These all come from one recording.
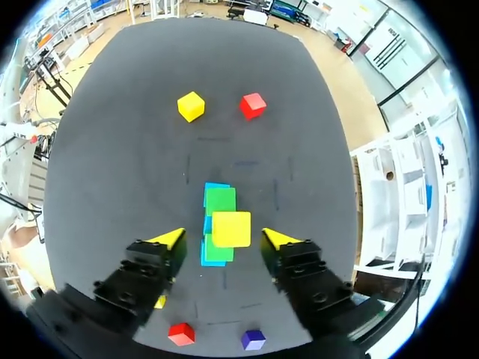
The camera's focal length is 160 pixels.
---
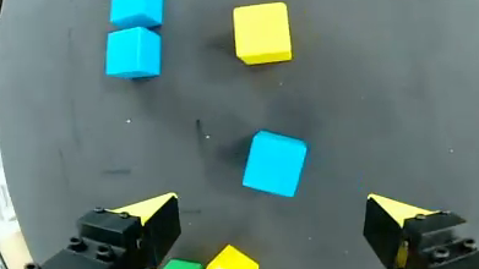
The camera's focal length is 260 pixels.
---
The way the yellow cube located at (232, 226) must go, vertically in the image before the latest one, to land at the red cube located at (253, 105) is up.
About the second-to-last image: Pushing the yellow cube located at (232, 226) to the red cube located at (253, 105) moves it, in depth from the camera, farther
